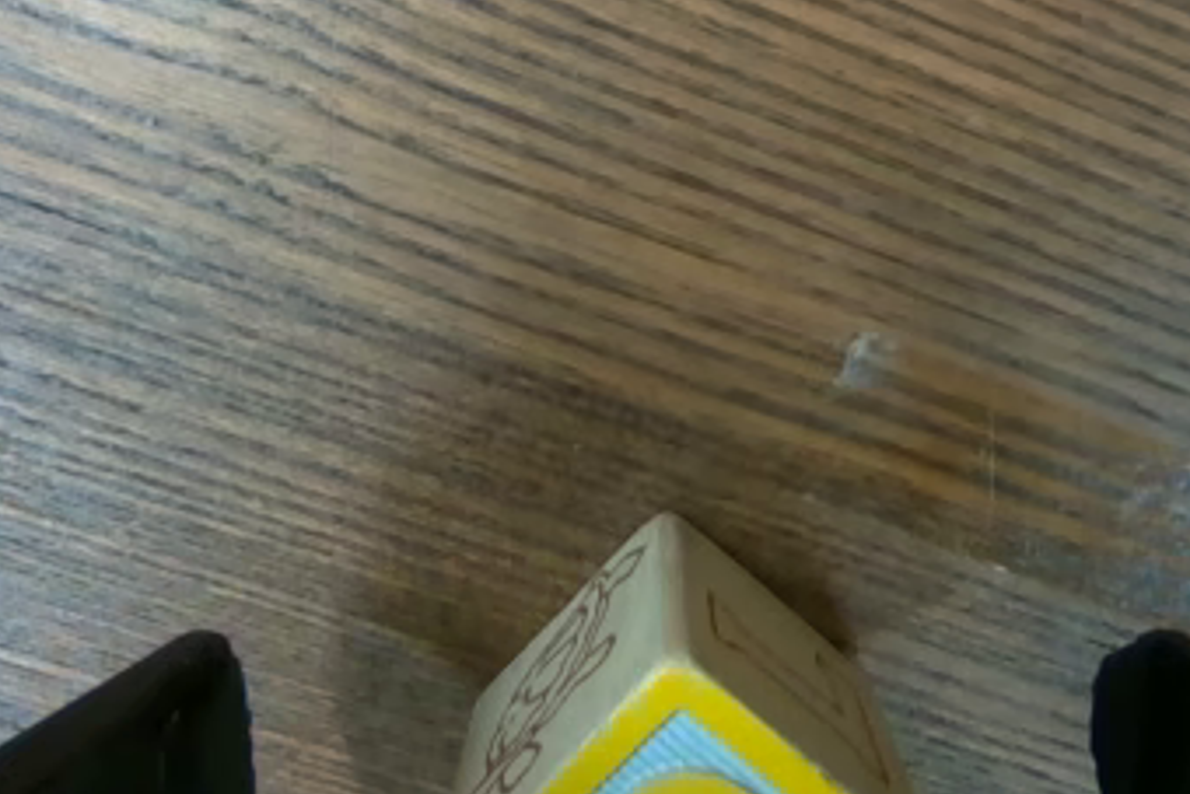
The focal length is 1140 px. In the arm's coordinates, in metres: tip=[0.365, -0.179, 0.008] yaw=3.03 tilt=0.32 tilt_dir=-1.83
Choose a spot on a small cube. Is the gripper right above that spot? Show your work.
Small cube: at (617, 708)
Where the gripper would land: (683, 695)
Gap right in the image ~ -0.006 m
Gap up in the image ~ 0.005 m
Image right, in the arm's axes = (cos(yaw), sin(yaw)) = (cos(3.03), sin(3.03)) = (-0.994, 0.111)
Image up, in the arm's axes = (-sin(yaw), cos(yaw)) = (-0.111, -0.994)
Move = gap right * image right + gap up * image up = -0.006 * (-0.994, 0.111) + 0.005 * (-0.111, -0.994) = (0.005, -0.006) m
New position = tip + move = (0.365, -0.179) + (0.005, -0.006) = (0.370, -0.185) m
Length of the move = sqrt(0.005**2 + (-0.006)**2) = 0.008 m
Lined up (within 0.02 m)? 0.008 < 0.02, so yes
